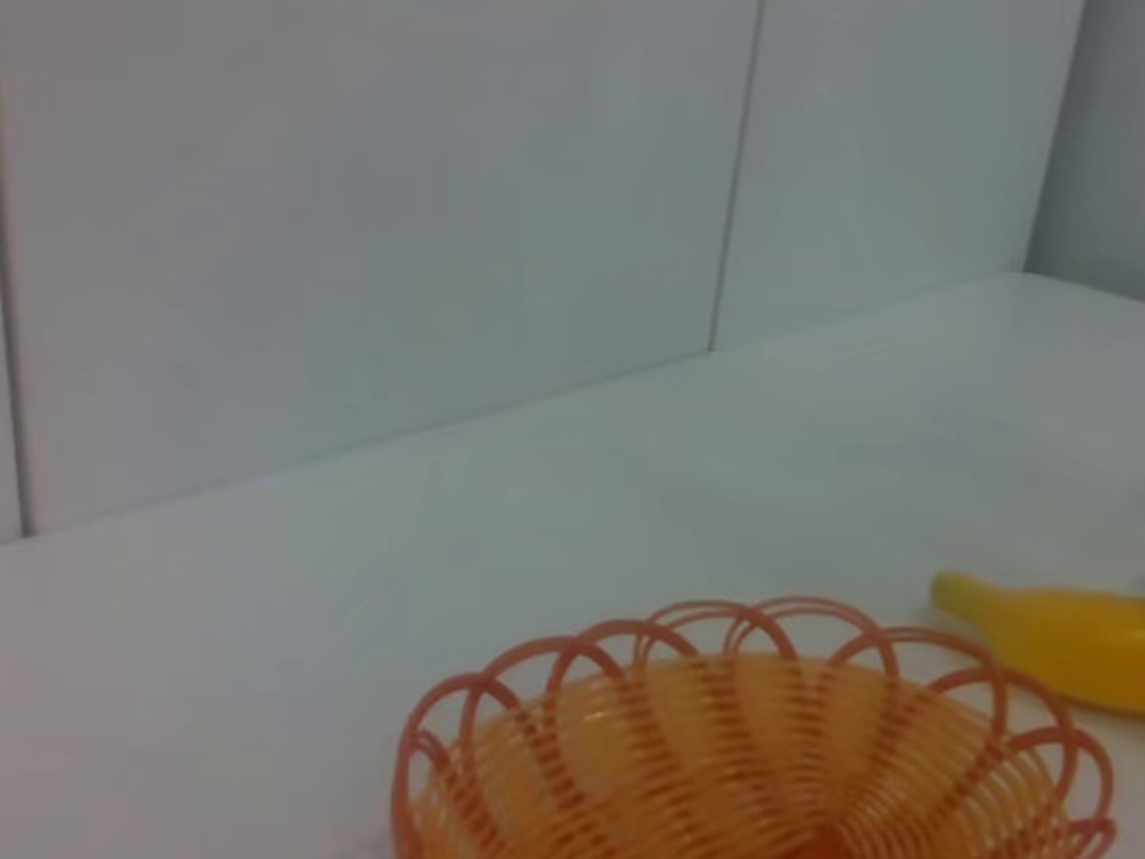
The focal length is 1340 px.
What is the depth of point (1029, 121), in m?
0.856
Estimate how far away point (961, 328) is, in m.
0.795
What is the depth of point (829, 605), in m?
0.366
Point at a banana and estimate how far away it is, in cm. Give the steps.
Pixel: (1124, 649)
Endpoints: (1087, 703), (1099, 594)
Apparent size = √((1099 - 1087)² + (703 - 594)²) = 110 px
True size ≈ 3.5 cm
Depth = focal length × true size / apparent size = 1340 × 3.5 / 110 = 42.6 cm
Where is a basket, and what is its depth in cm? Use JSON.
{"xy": [752, 842], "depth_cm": 32.5}
